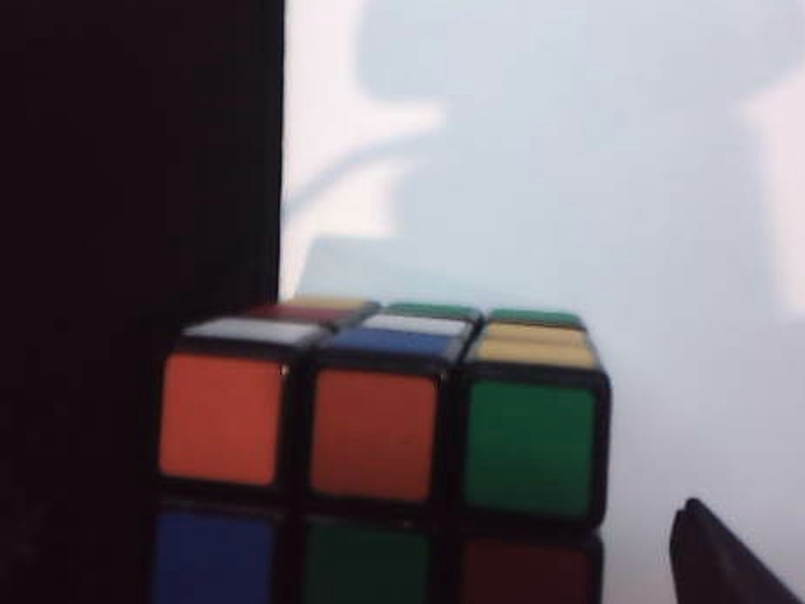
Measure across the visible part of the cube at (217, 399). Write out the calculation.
Real size: about 1.7 cm
Opposite edges: (163, 392), (295, 410)
Size in pixels = sqrt((295 - 163)^2 + (410 - 392)^2) = 133 px
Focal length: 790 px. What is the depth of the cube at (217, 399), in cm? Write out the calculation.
Depth = focal length * real size / size in pixels = 790 * 1.7 / 133 = 10.1 cm
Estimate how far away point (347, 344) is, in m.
0.10
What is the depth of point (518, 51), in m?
0.15
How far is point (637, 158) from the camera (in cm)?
15.2
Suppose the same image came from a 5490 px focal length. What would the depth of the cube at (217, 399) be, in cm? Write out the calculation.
Depth = focal length * real size / size in pixels = 5490 * 1.7 / 133 = 70.2 cm
